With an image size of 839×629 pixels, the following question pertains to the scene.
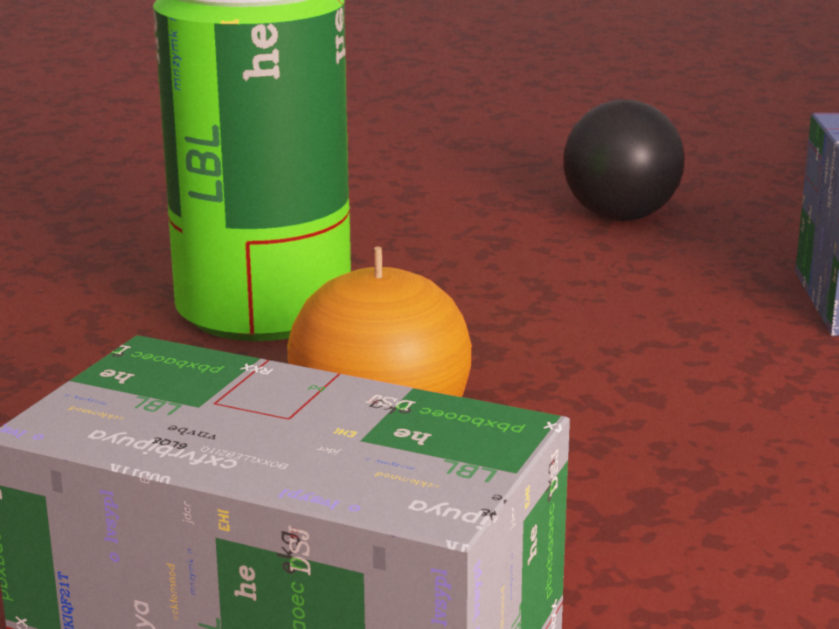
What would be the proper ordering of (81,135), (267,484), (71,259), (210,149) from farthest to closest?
(81,135) → (71,259) → (210,149) → (267,484)

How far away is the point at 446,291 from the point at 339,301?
0.153 meters

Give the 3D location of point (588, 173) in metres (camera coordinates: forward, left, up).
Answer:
(0.705, -0.077, 0.065)

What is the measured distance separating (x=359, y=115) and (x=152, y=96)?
0.443 feet

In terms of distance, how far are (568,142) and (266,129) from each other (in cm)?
19.7

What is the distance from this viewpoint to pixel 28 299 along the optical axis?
647mm

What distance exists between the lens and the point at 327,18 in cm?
56.7

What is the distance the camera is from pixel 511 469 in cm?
35.7

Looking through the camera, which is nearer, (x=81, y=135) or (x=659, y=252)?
(x=659, y=252)

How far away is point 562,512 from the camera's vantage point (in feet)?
1.277

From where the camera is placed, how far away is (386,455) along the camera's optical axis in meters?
0.363

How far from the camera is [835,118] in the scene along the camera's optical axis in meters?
0.633

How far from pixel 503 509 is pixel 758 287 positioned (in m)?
0.340

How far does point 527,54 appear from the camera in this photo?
40.60 inches

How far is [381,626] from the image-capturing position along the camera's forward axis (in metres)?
0.343

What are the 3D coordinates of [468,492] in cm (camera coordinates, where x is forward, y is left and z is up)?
(34.7, -1.1, -4.0)

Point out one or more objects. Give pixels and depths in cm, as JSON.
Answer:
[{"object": "ball", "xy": [623, 160], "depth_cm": 69.7}]
